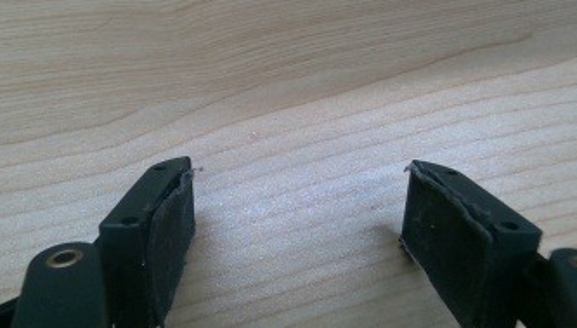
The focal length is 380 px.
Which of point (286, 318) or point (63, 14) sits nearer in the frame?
point (286, 318)

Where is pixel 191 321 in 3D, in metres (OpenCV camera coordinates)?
(-0.025, 0.040, 0.094)

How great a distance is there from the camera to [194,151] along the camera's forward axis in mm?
120

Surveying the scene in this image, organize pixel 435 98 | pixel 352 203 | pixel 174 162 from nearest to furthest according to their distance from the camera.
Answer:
pixel 174 162 < pixel 352 203 < pixel 435 98

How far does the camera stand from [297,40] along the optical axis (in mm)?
148

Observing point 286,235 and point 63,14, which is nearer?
point 286,235

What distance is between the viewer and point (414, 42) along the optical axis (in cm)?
15.2

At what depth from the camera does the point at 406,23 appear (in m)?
0.16

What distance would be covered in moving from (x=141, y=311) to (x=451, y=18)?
16.0cm

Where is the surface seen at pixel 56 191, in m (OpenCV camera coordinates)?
(-0.070, 0.008, 0.109)

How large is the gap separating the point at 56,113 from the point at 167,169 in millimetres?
66

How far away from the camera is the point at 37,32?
14.2 centimetres

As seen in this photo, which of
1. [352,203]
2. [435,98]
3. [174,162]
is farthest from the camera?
[435,98]

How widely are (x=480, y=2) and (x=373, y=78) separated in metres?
0.07

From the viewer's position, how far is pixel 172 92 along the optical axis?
0.13m

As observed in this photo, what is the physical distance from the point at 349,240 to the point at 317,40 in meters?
0.08

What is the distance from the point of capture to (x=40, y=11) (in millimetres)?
148

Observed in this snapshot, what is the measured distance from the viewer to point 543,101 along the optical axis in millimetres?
141

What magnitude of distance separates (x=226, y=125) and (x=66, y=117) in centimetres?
5.5

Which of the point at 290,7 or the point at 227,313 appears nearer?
the point at 227,313

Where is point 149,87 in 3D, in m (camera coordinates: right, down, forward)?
(-0.050, -0.027, 0.131)

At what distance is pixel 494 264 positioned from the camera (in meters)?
0.07
